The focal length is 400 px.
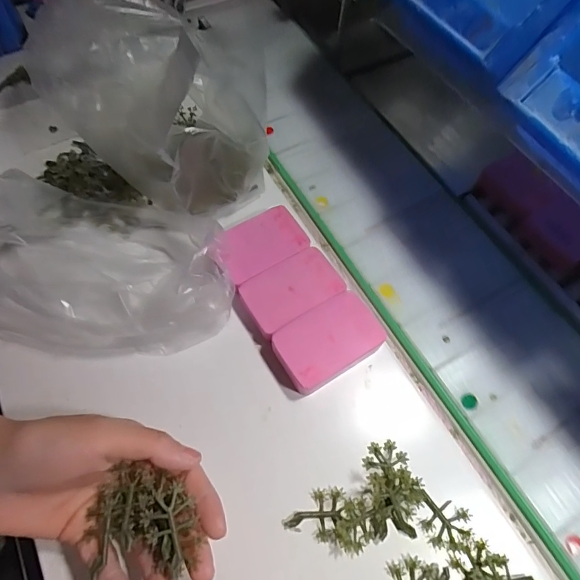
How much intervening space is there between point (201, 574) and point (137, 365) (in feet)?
0.458

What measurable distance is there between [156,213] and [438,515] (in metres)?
0.292

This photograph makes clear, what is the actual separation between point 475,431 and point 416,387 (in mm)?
46

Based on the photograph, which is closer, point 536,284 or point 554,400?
point 554,400

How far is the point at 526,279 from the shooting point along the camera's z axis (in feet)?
1.051

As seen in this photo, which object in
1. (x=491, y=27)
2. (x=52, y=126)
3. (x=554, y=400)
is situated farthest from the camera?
(x=52, y=126)

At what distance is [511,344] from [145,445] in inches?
9.96

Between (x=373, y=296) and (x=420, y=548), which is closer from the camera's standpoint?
(x=420, y=548)

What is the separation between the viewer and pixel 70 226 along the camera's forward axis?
33.1cm

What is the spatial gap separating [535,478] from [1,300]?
37.1 centimetres

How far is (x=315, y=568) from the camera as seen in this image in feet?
0.774

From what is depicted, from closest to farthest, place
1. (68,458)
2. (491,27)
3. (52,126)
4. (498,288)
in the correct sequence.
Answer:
(68,458)
(491,27)
(498,288)
(52,126)

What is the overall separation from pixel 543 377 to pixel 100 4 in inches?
15.46

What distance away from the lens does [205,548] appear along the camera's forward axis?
0.211 m

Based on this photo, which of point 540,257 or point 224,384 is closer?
point 224,384

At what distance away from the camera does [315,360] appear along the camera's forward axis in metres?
0.268

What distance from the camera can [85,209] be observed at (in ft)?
1.093

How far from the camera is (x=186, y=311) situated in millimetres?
262

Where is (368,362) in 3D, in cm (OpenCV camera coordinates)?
(5.6, 5.2, 29.1)

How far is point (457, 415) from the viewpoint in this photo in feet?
0.891

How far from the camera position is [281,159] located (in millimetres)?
363

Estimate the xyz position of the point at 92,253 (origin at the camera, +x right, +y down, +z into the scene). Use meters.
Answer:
(-0.154, -0.028, 0.316)

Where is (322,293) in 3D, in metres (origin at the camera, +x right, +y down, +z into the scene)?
(0.024, 0.003, 0.294)
